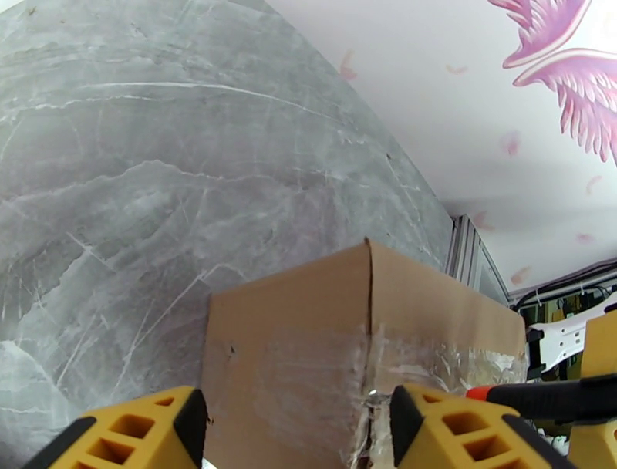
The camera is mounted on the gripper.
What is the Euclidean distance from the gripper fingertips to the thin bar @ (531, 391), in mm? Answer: 86
